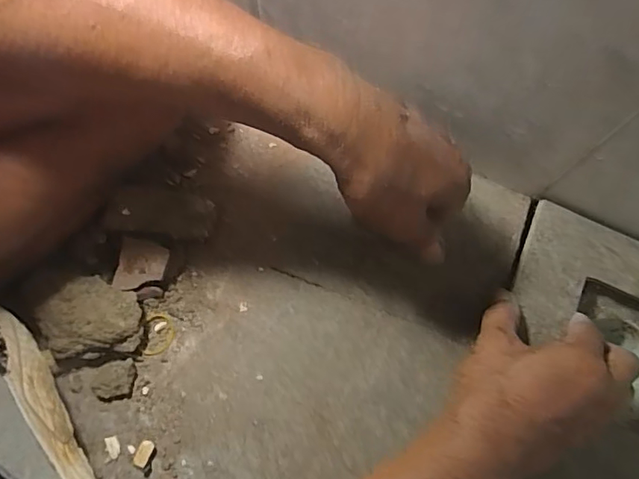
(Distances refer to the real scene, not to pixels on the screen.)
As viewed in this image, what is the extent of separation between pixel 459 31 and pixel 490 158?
137 mm

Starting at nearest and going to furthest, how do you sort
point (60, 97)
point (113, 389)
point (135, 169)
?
point (60, 97) → point (113, 389) → point (135, 169)

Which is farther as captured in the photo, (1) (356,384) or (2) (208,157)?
(2) (208,157)

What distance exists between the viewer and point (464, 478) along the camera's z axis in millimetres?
281

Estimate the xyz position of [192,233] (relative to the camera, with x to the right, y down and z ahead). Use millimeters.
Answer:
(-98, -4, 400)

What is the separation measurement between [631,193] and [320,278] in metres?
0.24

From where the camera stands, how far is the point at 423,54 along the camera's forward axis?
331mm

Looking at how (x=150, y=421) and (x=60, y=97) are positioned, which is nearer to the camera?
(x=60, y=97)

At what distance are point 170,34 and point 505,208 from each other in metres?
0.31

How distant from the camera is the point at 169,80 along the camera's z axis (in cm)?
26.3

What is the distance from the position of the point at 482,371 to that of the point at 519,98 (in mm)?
179

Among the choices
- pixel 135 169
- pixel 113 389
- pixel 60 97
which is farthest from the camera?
pixel 135 169

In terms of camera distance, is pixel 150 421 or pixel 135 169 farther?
pixel 135 169

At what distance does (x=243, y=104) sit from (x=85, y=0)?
8.6 cm

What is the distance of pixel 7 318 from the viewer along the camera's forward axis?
1.169 ft

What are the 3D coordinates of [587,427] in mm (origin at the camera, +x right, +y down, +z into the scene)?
(170, 119, 327)

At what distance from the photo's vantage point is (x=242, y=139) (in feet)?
1.46

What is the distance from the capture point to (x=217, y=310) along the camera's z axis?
409 millimetres

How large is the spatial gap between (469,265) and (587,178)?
109 millimetres

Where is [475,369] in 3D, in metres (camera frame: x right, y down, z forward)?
(0.103, 0.086, 0.340)

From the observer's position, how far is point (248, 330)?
15.92 inches

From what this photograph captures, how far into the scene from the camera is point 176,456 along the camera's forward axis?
1.248ft

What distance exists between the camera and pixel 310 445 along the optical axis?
0.39 meters
